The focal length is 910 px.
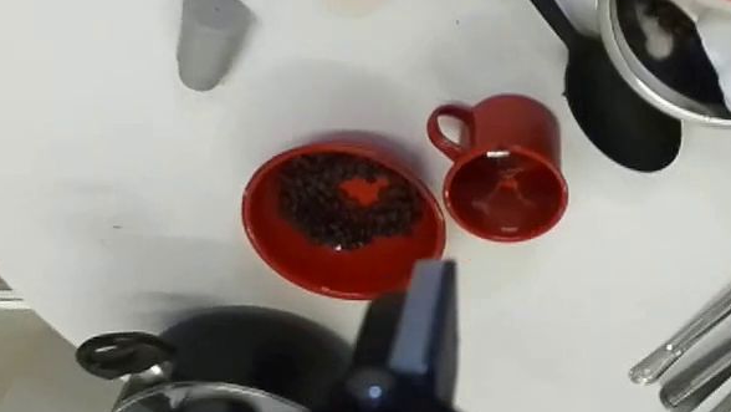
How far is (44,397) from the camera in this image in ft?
4.478

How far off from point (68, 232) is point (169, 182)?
120 millimetres

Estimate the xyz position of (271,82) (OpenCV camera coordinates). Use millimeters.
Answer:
(-71, -97, 741)

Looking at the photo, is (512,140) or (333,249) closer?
(512,140)

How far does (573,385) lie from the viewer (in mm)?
894

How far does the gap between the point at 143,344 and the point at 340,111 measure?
27.6 cm

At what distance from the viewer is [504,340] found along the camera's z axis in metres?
0.874

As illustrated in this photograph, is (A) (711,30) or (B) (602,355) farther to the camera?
(B) (602,355)

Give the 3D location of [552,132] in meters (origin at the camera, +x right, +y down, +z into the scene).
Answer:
(0.144, -0.057, 0.691)

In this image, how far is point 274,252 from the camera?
31.02 inches

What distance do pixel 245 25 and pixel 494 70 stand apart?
18.8cm

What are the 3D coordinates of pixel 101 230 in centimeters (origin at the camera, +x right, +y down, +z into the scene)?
(-23.0, 2.2, 87.1)

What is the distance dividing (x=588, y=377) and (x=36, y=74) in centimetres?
55.9

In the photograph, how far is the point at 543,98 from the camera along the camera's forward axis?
69.9cm

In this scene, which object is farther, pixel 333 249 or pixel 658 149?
pixel 333 249

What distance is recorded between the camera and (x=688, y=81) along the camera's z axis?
595 millimetres

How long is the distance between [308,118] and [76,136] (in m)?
0.197

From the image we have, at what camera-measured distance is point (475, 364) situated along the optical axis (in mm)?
903

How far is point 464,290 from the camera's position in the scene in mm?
841

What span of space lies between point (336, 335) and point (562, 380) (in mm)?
228

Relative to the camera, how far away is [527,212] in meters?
0.694

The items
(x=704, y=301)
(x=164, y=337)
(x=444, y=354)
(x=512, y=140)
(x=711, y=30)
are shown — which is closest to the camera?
(x=444, y=354)

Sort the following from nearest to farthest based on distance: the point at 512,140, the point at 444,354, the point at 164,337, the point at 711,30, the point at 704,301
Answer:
the point at 444,354 < the point at 711,30 < the point at 512,140 < the point at 704,301 < the point at 164,337
